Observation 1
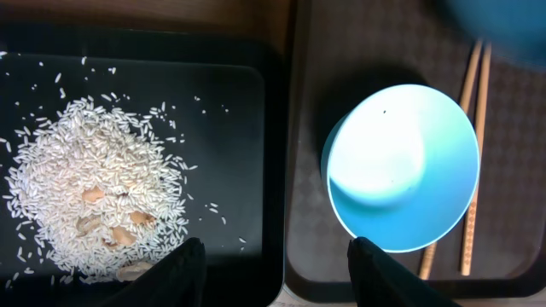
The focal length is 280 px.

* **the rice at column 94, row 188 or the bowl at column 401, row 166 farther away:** the bowl
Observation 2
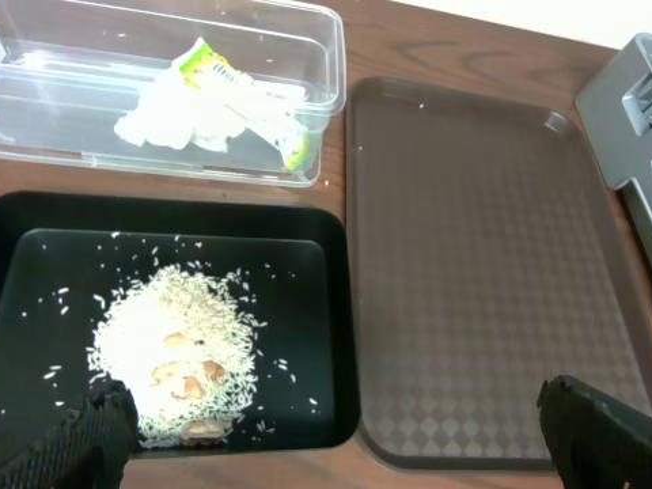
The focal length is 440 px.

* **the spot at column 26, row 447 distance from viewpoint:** 6.5 centimeters
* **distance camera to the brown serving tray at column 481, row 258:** 42.9 centimeters
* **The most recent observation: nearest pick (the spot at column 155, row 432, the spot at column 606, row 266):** the spot at column 155, row 432
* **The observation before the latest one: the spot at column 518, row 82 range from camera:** 25.9 centimeters
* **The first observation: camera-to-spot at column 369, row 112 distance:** 23.0 centimeters
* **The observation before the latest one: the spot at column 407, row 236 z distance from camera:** 21.2 centimeters
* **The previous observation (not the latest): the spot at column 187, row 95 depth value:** 20.4 centimeters
